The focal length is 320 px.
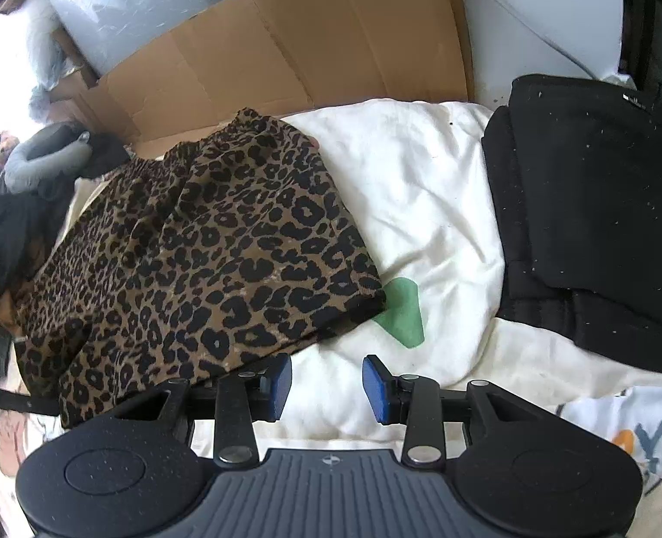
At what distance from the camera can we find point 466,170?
10.40 inches

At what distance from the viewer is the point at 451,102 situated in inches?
12.97

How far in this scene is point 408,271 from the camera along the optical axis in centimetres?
22.5

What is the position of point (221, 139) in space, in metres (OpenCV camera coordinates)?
(-0.157, -0.186, 0.418)

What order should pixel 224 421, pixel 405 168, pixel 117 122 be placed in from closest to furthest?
pixel 224 421 < pixel 405 168 < pixel 117 122

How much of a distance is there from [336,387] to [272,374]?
0.307ft

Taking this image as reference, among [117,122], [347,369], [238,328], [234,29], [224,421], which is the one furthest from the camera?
[117,122]

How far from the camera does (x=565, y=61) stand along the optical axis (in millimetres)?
229

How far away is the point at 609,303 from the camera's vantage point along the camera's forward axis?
13.7cm

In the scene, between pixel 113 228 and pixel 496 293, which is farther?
pixel 113 228

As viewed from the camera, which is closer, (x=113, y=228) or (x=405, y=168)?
(x=405, y=168)

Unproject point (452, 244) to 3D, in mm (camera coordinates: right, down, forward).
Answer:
(90, -19, 227)

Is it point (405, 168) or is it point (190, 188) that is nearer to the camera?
point (405, 168)

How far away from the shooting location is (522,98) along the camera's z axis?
250 millimetres

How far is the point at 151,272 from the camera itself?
312mm

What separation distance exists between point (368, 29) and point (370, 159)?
0.167 m

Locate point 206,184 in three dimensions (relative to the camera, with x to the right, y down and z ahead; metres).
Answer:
(-0.148, -0.102, 0.357)

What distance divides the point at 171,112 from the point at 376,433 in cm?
68.4

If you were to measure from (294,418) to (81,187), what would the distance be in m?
0.675

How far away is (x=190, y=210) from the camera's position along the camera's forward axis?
35.3 cm

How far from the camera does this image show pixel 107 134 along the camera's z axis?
26.13 inches

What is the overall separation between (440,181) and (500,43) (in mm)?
199

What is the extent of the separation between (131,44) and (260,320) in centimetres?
68.0
